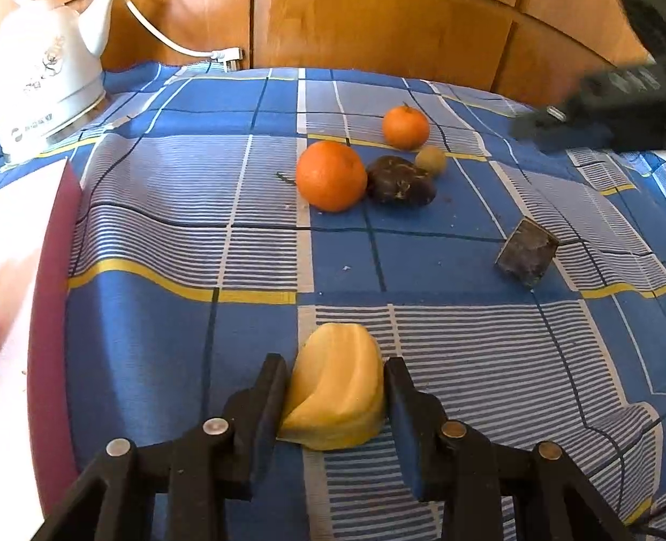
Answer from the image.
From where the camera stands, is the spot at pixel (281,241) or the spot at pixel (613,215) closer? Reply in plain English. Measured from the camera, the closer of the spot at pixel (281,241) and the spot at pixel (613,215) is the spot at pixel (281,241).
What's the z-distance of the spot at pixel (478,181) from the camera (millimeters)? A rough figure will do. Reply in plain English. In camera coordinates, the spot at pixel (478,181) has a depth of 245 millimetres.
What's the extra depth of the spot at pixel (598,290) beyond the spot at pixel (237,352) (millimeters)? A rough figure will do. Reply in plain English. The difference in camera distance, the spot at pixel (598,290) minus the spot at pixel (237,352), is 53 millimetres.
Does the gap between the lens and the spot at pixel (521,89) exceed 300 millimetres? Reply YES or NO. YES
